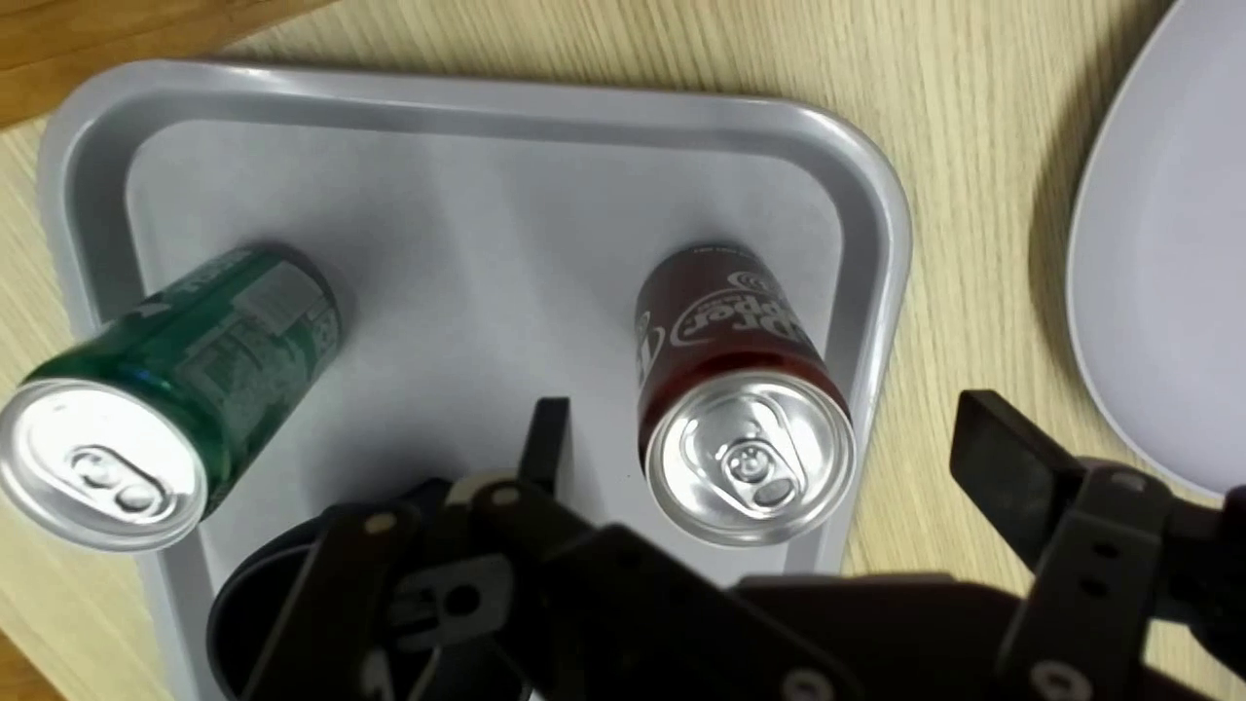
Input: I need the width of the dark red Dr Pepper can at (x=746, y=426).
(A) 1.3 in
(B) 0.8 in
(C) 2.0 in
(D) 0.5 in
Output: C
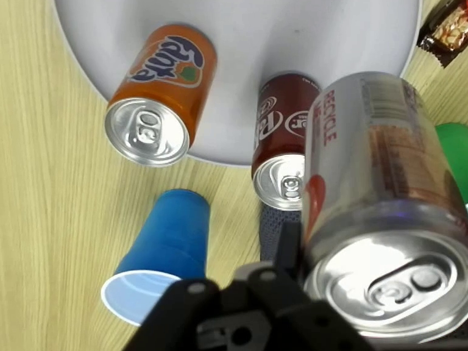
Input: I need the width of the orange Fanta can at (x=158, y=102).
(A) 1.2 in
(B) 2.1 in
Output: B
